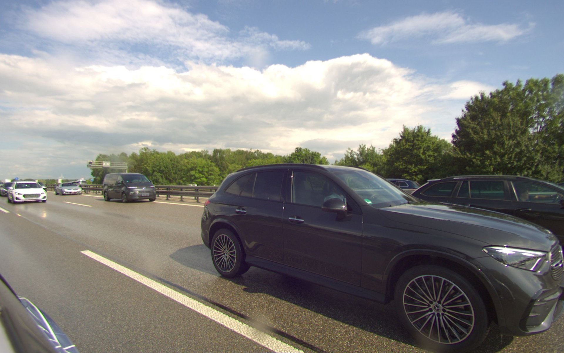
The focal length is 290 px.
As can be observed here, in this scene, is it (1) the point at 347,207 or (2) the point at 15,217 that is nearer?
(1) the point at 347,207

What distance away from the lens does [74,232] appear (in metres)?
8.32

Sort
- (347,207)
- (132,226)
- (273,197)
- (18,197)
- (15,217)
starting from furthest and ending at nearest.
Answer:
(18,197), (15,217), (132,226), (347,207), (273,197)

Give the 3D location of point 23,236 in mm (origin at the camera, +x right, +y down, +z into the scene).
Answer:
(-6763, 1591, 7815)

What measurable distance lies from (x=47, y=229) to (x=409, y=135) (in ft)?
114

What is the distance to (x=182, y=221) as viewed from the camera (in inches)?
402

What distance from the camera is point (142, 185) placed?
64.6ft

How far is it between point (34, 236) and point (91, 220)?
10.8ft

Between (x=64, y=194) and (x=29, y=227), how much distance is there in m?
24.9

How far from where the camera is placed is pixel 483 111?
33.1 meters

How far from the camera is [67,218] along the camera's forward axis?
461 inches

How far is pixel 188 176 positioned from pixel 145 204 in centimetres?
5851

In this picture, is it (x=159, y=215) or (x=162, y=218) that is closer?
(x=162, y=218)

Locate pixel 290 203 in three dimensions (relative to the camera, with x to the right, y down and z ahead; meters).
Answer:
(0.18, 0.40, 4.34)

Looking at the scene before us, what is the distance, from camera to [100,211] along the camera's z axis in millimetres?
14523

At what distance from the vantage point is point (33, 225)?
388 inches

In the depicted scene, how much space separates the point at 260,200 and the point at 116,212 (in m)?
11.6

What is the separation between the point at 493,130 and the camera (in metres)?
28.8

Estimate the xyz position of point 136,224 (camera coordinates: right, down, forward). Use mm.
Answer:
(-4701, 1568, 9738)

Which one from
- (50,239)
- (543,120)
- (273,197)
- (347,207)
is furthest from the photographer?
(543,120)

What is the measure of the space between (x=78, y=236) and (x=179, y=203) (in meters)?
11.4

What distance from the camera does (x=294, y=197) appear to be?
14.5 ft

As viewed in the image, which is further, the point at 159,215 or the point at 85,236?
the point at 159,215
